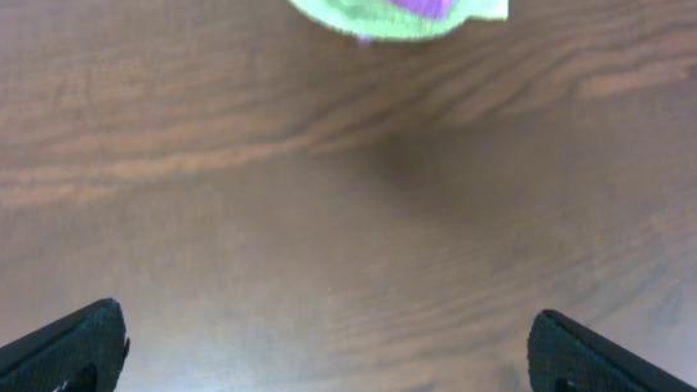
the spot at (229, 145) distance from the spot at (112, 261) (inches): 4.7
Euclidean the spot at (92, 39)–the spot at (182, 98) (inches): 3.9
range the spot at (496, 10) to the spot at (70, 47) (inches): 14.2
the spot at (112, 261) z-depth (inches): 11.6
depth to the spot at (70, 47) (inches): 13.2
